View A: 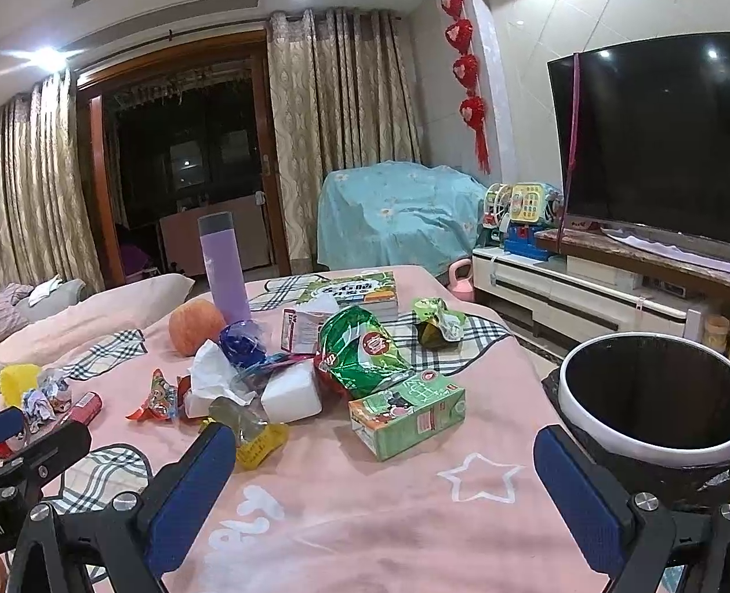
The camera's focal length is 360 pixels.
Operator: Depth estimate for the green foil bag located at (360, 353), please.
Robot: 310 millimetres
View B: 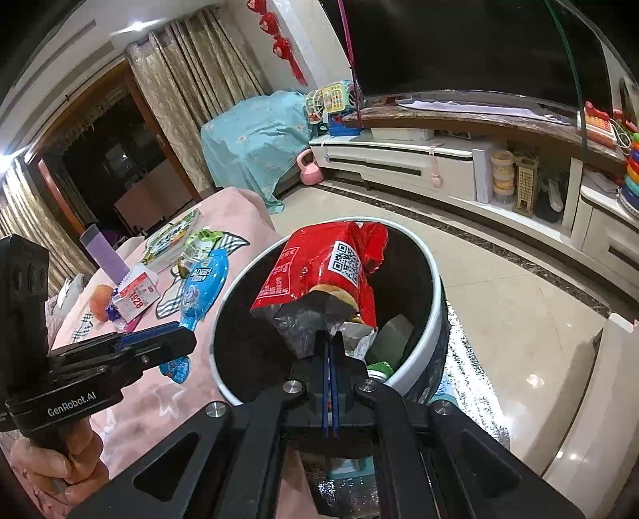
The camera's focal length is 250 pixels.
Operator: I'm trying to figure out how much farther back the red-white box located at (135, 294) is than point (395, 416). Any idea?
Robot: 268 millimetres
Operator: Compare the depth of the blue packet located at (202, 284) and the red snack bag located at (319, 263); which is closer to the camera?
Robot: The red snack bag
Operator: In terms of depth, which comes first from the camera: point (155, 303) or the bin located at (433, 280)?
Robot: The bin located at (433, 280)
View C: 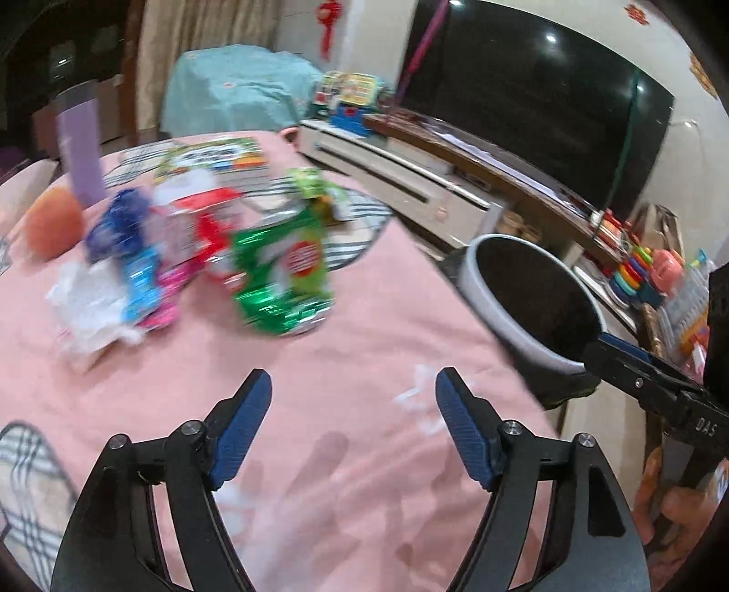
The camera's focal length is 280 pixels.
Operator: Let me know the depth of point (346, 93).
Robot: 1231 millimetres
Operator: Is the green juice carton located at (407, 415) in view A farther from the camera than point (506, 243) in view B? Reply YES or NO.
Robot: NO
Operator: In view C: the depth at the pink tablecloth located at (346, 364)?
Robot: 188 millimetres
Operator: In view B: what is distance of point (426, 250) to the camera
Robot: 173 millimetres
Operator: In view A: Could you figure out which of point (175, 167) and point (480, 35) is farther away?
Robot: Point (175, 167)
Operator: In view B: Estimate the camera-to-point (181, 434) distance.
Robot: 52 millimetres
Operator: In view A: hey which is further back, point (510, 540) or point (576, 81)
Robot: Point (576, 81)
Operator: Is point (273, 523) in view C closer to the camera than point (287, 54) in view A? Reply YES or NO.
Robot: YES
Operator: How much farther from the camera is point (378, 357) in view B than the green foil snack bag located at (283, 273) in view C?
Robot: 69 millimetres
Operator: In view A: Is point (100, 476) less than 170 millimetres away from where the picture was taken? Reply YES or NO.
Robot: NO
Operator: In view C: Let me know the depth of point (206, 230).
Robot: 199 millimetres
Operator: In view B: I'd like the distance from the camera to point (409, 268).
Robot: 206 millimetres
